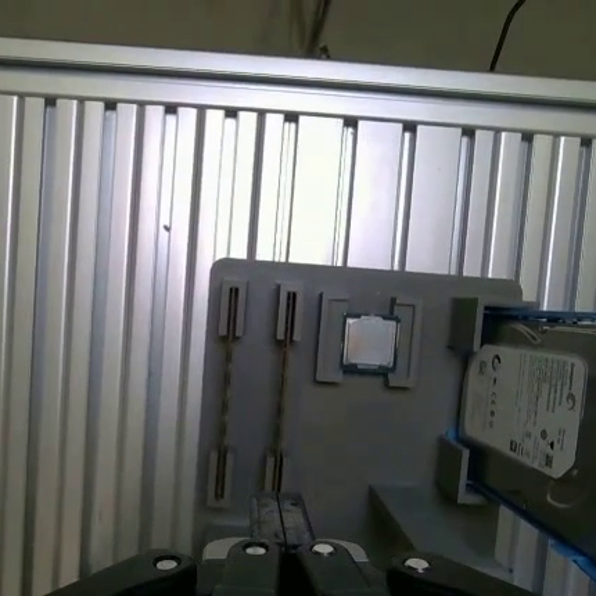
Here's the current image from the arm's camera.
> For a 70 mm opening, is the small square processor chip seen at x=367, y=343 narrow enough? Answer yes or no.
Yes
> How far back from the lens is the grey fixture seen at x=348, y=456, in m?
0.37 m
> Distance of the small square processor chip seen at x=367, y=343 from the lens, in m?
0.35 m
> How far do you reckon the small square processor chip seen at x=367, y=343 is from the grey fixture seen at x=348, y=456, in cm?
8 cm
